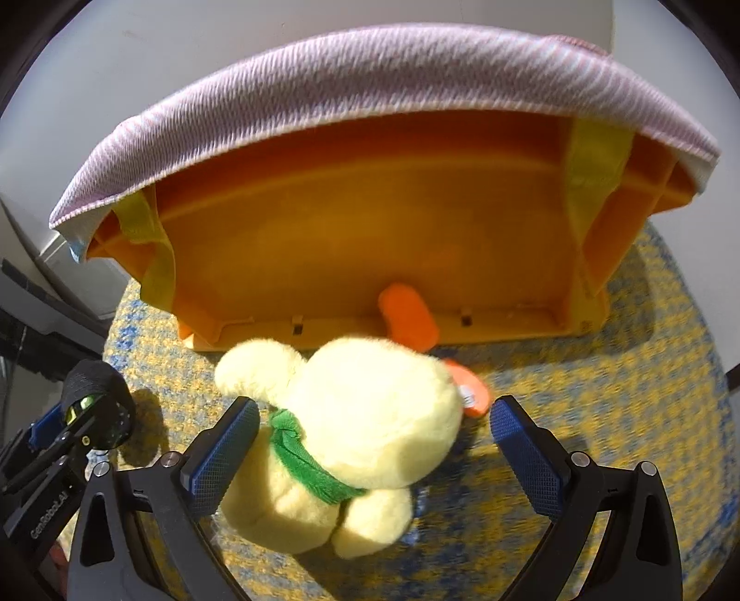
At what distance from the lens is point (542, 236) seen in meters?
0.09

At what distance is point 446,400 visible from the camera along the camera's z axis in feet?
0.28

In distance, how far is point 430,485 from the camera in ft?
0.38

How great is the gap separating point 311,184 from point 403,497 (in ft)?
0.39

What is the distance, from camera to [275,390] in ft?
0.35

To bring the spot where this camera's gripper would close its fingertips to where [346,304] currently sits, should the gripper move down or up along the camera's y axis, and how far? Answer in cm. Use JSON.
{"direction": "up", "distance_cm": 4.2}

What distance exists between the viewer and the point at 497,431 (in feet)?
0.32

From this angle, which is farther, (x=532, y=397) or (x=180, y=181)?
(x=532, y=397)

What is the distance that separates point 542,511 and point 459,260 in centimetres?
9.5

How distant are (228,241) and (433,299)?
0.10m

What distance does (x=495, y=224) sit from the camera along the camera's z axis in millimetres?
88

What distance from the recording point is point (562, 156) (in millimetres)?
50

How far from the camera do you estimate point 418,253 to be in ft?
0.35

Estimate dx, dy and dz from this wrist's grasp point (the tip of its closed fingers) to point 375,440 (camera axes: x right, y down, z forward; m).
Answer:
(-0.001, 0.002, -0.047)

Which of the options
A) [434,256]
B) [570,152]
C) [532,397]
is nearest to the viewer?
[570,152]

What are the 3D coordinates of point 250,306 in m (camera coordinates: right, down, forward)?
(-0.067, -0.005, 0.143)

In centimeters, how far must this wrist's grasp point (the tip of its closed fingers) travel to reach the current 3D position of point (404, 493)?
4.8

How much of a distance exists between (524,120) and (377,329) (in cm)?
11.8

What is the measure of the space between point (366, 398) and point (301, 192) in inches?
2.56

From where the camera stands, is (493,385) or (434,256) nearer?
(434,256)

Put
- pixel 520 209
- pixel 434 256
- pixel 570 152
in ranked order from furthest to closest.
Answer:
1. pixel 434 256
2. pixel 520 209
3. pixel 570 152

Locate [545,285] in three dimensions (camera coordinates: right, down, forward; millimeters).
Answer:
(83, -15, 119)

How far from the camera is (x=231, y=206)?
75 mm

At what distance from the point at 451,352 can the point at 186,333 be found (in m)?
0.17

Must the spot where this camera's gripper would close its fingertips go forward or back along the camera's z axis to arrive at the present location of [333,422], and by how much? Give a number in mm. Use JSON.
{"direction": "back", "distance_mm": 41}

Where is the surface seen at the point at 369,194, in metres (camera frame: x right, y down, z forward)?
(-0.002, -0.035, 0.077)

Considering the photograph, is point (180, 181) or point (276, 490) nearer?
point (180, 181)
